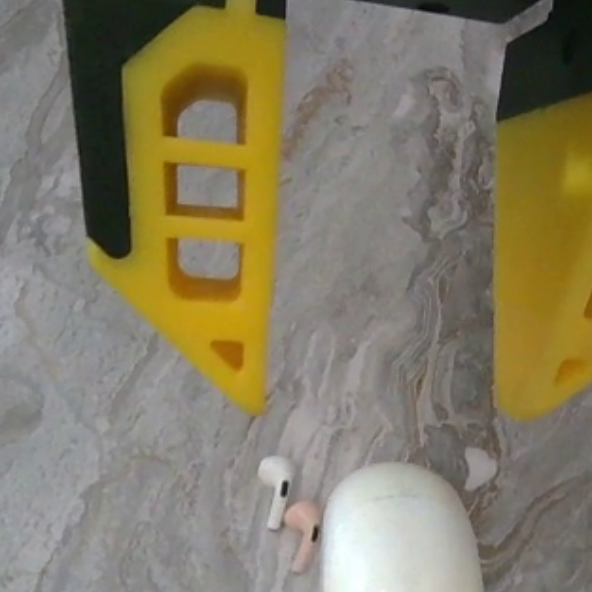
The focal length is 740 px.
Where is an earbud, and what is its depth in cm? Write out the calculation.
Pixel: (301, 519)
Edge pixels: (302, 502), (302, 572)
Apparent size = 572 - 502 = 70 px
True size ≈ 3.2 cm
Depth = focal length * true size / apparent size = 740 * 3.2 / 70 = 33.8 cm
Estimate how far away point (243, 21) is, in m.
0.088
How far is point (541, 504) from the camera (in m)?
0.377
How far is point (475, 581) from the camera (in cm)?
8.9
